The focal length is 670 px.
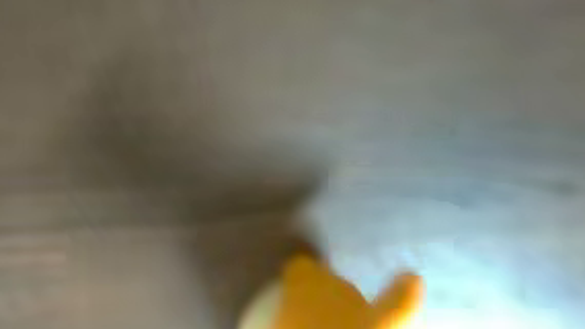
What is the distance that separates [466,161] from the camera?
0.340 m

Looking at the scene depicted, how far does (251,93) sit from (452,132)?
0.099m

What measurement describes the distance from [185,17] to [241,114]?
0.050m

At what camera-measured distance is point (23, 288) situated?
0.308 metres

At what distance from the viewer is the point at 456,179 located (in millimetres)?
341

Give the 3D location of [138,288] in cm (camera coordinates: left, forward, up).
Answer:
(7.6, 32.0, -6.2)

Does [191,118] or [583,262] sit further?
[583,262]

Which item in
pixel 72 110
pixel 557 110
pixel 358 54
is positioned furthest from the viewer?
pixel 557 110

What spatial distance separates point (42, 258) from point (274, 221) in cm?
11.4

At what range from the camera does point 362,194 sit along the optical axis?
333 millimetres

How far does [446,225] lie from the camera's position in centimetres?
34.5

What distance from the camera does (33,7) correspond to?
0.282 metres

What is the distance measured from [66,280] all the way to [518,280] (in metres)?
0.231

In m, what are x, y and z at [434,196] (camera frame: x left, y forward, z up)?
(-0.068, 0.341, -0.016)

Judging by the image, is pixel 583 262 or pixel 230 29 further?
pixel 583 262

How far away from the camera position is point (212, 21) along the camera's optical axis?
0.983 ft

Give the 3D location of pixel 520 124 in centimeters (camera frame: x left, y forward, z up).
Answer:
(-10.7, 34.1, 1.8)

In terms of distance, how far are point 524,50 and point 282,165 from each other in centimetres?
12.4

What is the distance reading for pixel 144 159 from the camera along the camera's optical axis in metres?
0.307

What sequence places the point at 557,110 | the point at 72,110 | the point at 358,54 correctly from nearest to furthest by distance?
the point at 72,110 < the point at 358,54 < the point at 557,110

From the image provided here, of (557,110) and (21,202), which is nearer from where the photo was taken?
(21,202)

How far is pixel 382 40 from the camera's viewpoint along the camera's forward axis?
31.8cm

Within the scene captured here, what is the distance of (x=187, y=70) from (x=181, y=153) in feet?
0.124
